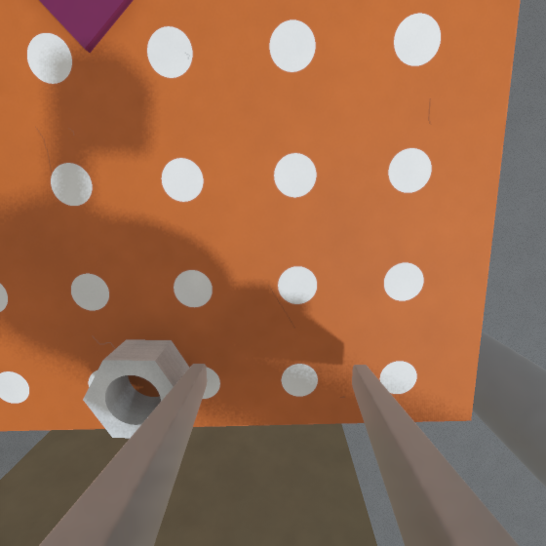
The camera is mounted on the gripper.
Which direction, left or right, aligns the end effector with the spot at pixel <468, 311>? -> right
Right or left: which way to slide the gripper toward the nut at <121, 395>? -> left
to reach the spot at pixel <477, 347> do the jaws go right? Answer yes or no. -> yes
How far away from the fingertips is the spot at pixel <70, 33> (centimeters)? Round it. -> 16
